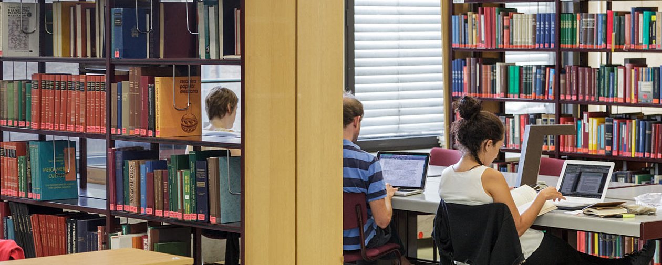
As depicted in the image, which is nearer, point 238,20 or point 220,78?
point 238,20

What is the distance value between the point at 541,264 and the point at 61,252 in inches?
94.8

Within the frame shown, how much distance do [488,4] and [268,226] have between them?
362 centimetres

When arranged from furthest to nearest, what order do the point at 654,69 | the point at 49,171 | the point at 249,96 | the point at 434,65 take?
the point at 434,65 > the point at 654,69 > the point at 49,171 > the point at 249,96

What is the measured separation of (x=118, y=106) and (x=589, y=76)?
3.36m

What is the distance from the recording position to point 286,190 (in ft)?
12.0

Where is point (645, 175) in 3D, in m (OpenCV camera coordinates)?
(2.12, 0.29, 5.97)

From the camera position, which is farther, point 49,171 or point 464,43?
point 464,43

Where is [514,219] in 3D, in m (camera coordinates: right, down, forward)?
(0.79, 0.37, 3.81)

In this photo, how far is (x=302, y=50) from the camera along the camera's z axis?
11.9ft

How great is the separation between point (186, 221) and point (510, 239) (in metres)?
1.41

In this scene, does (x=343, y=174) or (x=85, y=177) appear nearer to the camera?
(x=343, y=174)

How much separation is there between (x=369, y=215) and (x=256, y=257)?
0.77m

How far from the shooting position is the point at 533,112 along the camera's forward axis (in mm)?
7906

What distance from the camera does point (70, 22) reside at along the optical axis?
14.7 ft

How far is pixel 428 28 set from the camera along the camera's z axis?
24.3 feet

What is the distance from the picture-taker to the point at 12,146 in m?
4.64

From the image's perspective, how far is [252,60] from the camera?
11.7 ft

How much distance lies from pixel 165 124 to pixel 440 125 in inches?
159

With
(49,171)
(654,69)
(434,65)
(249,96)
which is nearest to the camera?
(249,96)

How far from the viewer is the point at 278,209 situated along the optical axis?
3.65 meters

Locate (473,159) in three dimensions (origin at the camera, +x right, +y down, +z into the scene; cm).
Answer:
(64, 12, 400)

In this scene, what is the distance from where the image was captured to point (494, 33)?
6504mm
